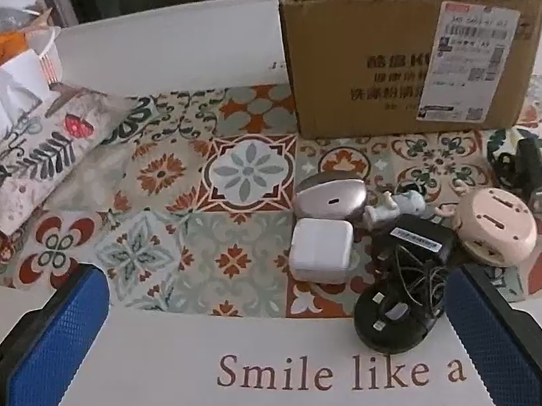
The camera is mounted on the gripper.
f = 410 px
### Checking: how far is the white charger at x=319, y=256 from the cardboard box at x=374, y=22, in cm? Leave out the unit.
18.5

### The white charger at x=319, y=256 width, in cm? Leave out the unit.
4.4

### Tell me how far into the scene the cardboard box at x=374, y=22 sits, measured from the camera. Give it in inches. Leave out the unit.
12.1

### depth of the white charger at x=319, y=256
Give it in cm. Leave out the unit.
28.5

